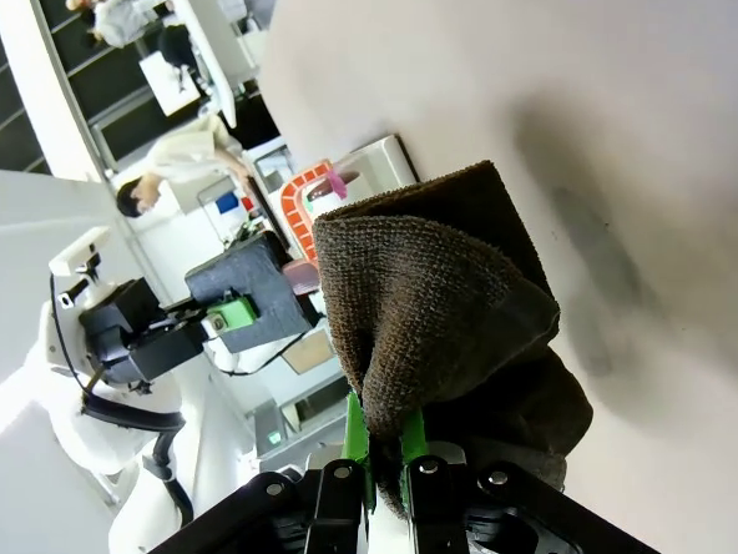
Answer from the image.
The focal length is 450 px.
Tell me how far into the scene point (x=282, y=29) sits, measured from the camera. Use millimetres.

409 millimeters

Tell me how far into the scene point (x=515, y=283) sits, measured from the camera. Use millimetres.

124 millimeters

Tell me how far into the scene point (x=211, y=228) sits, measured from the camera. Use millimetres.

5859 millimeters

Tell me how far into the scene point (x=8, y=86) sits, measured from the camera. Use millimetres.

4433 millimeters

